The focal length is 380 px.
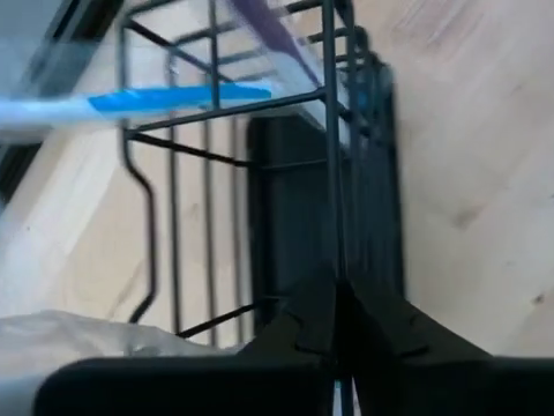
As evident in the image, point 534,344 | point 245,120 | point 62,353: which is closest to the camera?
point 534,344

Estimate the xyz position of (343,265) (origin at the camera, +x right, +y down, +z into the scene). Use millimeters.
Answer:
(17, 15, 97)

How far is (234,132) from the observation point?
215 mm

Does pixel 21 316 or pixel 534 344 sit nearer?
pixel 534 344

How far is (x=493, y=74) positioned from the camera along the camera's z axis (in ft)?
0.564

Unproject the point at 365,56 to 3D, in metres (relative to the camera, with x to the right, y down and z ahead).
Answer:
(0.044, -0.075, 0.182)

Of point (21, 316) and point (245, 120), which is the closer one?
point (245, 120)

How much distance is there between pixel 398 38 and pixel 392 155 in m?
0.060

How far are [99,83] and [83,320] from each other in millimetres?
153

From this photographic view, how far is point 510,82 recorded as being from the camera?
16.9cm

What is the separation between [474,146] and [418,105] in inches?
1.33

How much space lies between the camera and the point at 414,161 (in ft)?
0.599

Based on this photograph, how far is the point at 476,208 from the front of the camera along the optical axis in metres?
0.172

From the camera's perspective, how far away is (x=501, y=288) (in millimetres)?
167

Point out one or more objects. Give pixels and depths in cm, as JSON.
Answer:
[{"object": "black basket", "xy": [275, 173], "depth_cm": 20.5}]

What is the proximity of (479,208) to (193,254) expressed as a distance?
156 mm

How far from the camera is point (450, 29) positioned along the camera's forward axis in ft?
0.588

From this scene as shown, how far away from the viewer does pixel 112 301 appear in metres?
0.241
